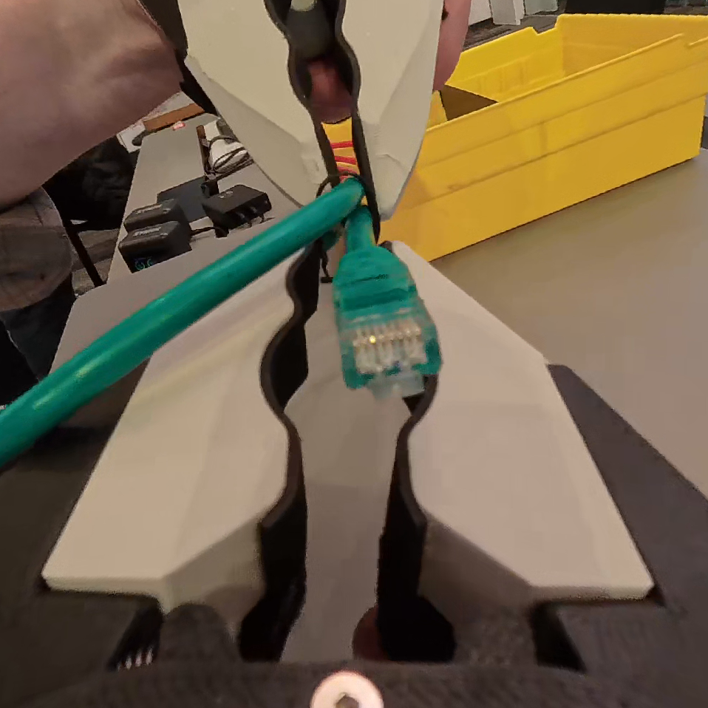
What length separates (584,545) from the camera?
0.070 metres

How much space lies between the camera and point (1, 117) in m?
0.270

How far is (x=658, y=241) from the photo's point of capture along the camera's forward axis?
1.290ft

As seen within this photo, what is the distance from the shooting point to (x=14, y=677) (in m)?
0.058

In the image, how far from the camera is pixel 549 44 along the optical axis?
1.893 feet

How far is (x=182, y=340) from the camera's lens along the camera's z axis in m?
0.098

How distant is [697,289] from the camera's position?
34.3cm
